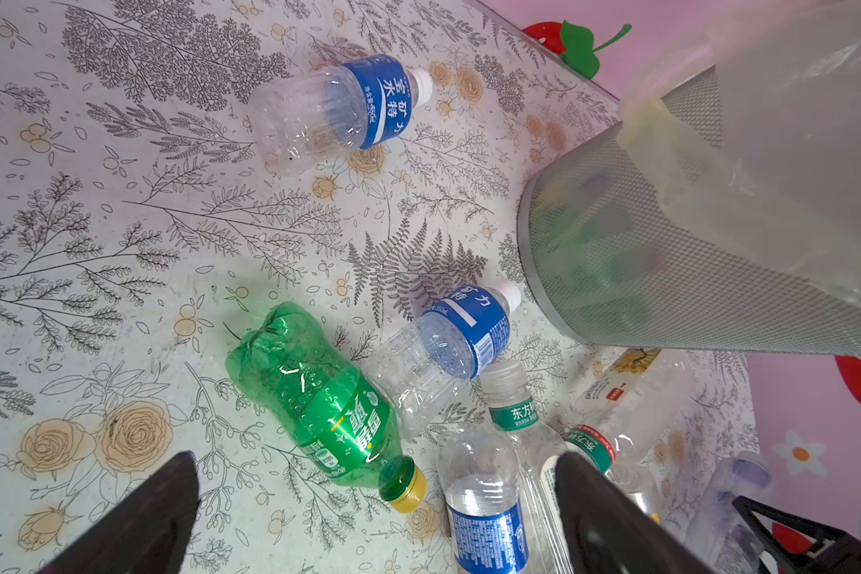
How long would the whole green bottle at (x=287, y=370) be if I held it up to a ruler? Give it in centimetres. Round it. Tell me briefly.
Maybe 16 cm.
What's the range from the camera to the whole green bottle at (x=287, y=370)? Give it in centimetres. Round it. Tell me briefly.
Looks like 22 cm.
